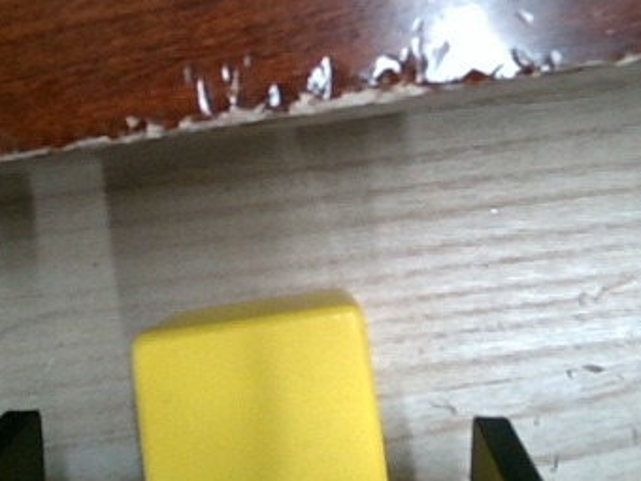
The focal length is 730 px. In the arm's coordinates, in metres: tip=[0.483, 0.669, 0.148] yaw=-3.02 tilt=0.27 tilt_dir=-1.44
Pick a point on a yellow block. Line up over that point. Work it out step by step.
Yellow block: pixel (262, 431)
Where the gripper would land: (263, 434)
Offset right in the picture ≈ 0.000 m
Offset up in the picture ≈ 0.004 m
Picture right, in the arm's axes = (cos(yaw), sin(yaw)) = (cos(-3.02), sin(-3.02)) = (-0.993, -0.121)
Picture up, in the arm's axes = (-sin(yaw), cos(yaw)) = (0.121, -0.993)
Move = offset right × picture right + offset up × picture up = 0.000 × (-0.993, -0.121) + 0.004 × (0.121, -0.993) = (0.000, -0.004) m
Target = tip + move = (0.483, 0.669) + (0.000, -0.004) = (0.483, 0.665) m
Distance to move = √(0.000² + (-0.004)²) = 0.004 m
Lined up before the move (within 0.02 m)? 0.004 < 0.02, so yes
